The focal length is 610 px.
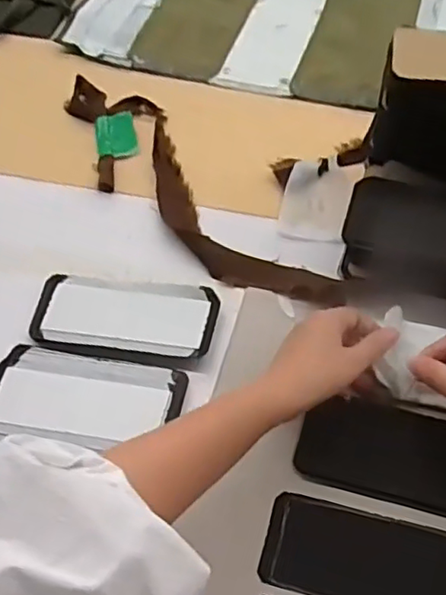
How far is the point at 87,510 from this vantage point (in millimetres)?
299

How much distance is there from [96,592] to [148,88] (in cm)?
60.4

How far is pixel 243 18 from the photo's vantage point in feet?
2.65

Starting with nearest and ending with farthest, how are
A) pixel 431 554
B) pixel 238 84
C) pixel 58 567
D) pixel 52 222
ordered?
pixel 58 567
pixel 431 554
pixel 52 222
pixel 238 84

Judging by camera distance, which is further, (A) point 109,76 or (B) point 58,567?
(A) point 109,76

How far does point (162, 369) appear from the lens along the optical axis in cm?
53.2

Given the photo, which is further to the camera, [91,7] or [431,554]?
[91,7]

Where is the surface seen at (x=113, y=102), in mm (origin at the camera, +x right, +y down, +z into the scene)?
(-123, -217, 735)

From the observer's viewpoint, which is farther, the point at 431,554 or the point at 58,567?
the point at 431,554

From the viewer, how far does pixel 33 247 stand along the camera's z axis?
63.0 centimetres

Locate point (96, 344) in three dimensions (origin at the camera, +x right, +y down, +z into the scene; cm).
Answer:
(-11.3, 4.5, 55.4)

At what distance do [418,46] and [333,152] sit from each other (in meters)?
0.18

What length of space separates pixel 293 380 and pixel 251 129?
1.247 feet

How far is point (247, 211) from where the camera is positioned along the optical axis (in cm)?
64.1

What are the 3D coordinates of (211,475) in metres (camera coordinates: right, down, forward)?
(-0.008, 0.118, 0.391)

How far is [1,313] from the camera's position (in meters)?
0.58

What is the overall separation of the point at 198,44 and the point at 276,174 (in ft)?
0.79

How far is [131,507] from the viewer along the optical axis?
0.31 metres

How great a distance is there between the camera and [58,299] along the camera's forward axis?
582 mm

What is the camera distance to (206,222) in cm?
63.3

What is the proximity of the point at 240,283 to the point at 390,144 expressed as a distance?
0.593ft

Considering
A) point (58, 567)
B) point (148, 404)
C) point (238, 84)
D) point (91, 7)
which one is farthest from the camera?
point (91, 7)

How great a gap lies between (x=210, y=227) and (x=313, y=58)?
275 mm
